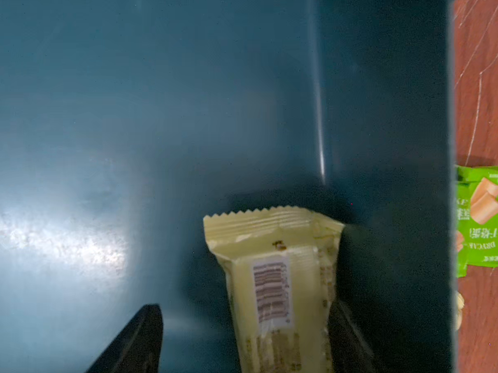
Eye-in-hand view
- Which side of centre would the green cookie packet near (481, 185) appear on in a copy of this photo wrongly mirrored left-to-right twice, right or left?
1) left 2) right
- 2)
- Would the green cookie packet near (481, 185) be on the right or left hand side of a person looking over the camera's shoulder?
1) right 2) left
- 1)
